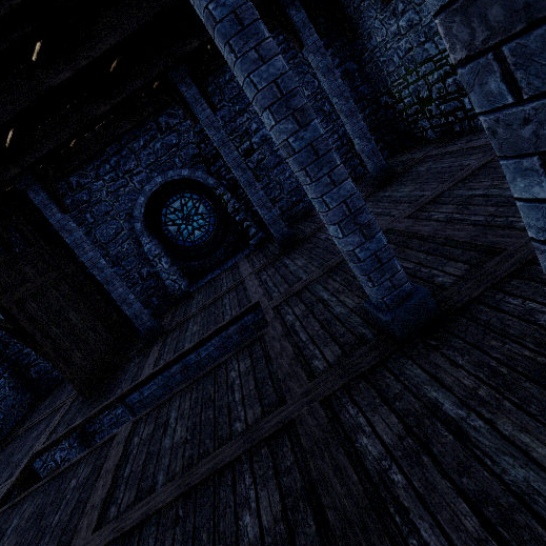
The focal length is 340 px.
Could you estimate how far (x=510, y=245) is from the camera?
3.95m

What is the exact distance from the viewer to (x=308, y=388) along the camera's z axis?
12.5 ft

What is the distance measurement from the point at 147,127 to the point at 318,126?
955 cm

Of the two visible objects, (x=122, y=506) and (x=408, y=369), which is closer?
(x=408, y=369)

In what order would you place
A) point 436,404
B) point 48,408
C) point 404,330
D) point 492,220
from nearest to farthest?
point 436,404 < point 404,330 < point 492,220 < point 48,408

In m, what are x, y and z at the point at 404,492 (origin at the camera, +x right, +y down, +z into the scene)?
(0.88, 1.49, 2.37)

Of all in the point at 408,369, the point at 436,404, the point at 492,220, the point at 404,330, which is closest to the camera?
the point at 436,404

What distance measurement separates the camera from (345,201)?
321 centimetres

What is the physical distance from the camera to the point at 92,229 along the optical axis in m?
11.1

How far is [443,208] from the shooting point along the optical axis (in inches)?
232

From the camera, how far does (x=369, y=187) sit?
10072 millimetres

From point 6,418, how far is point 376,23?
53.8 ft

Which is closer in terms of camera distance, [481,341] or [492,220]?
[481,341]

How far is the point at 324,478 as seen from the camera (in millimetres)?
2754

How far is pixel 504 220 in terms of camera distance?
453 cm

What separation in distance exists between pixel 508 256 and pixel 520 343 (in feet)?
4.35

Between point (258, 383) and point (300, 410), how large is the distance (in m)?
1.08

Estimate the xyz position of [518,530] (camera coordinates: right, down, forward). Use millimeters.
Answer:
(1297, 1369, 1898)

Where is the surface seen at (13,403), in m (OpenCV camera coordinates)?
(-8.62, 4.32, 10.77)

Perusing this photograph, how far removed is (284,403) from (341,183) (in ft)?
8.13

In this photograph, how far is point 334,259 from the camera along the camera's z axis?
673 centimetres

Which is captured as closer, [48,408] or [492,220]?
[492,220]

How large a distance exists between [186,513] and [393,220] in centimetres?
574
